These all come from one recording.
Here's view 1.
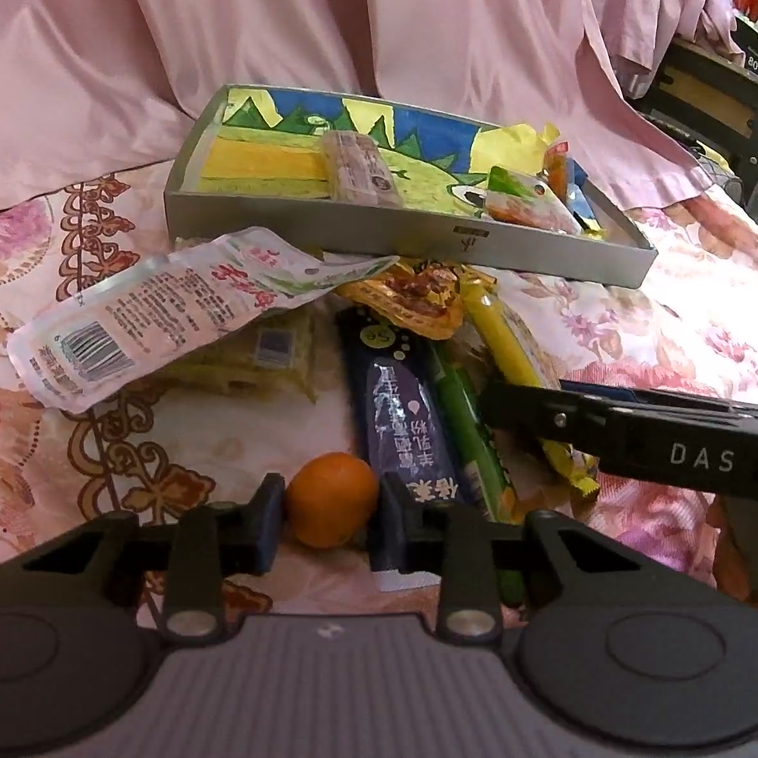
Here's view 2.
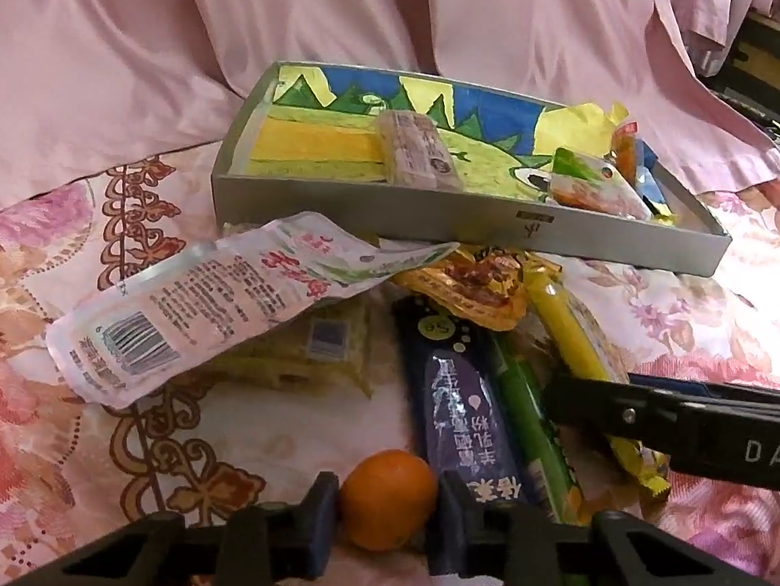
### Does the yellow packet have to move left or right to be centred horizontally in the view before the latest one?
left

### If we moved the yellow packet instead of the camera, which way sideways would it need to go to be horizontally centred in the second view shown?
left

